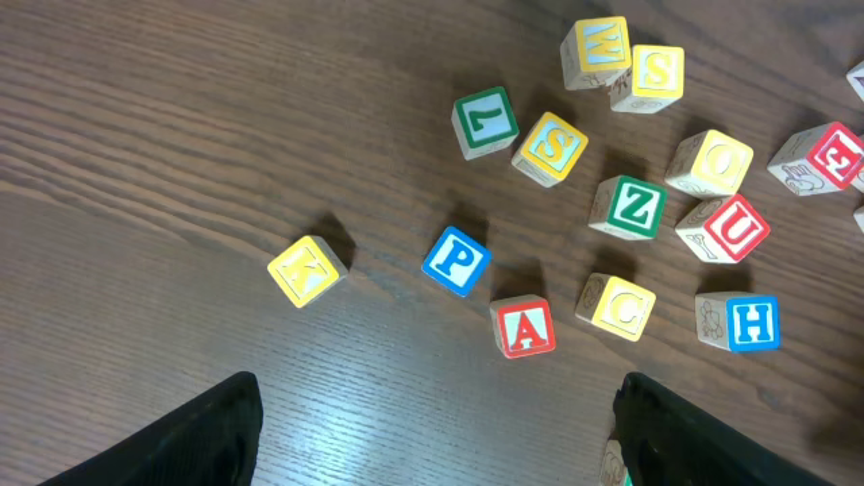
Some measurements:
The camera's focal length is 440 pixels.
Operator: Looking at the gripper, is the blue block near <456, 261> off to its left or its right? Answer in a sentence.
Robot: The lateral correction needed for the blue block near <456, 261> is to the right.
Operator: For a student exercise: find the displacement, in the gripper frame, from the fingertips to the cube near <483, 120>. Answer in a sentence.
Robot: To bring the fingertips to the cube near <483, 120>, the gripper must move 2.8 centimeters to the right, 2.5 centimeters up and 18.2 centimeters forward.
Operator: how far forward along the tool axis is the blue block near <456, 261> relative to the finger tips
Answer in a sentence.
Robot: The approach depth from the fingertips to the blue block near <456, 261> is about 14.6 centimeters.
